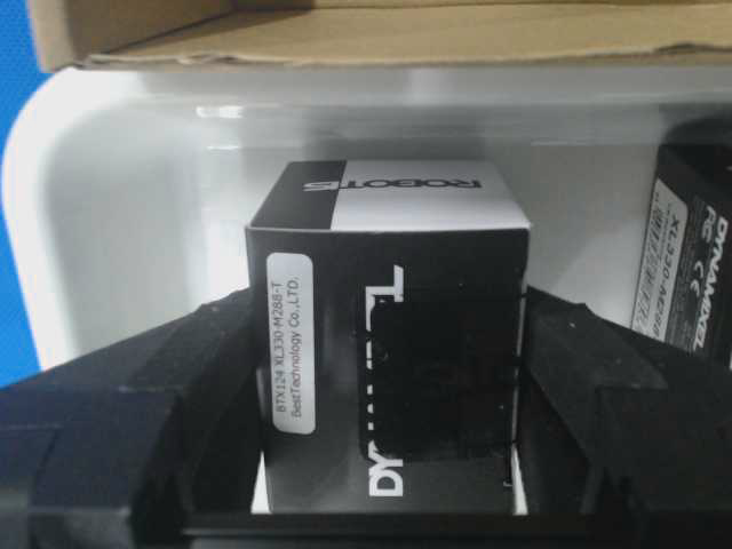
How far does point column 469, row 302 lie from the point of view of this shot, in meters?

That's 0.124 m.

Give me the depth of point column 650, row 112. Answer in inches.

Roughly 6.3 in from the viewpoint.

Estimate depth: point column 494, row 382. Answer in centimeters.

It's roughly 12.9 cm from the lens.

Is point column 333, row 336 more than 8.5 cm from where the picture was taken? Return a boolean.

True

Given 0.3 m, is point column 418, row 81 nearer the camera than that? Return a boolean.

True

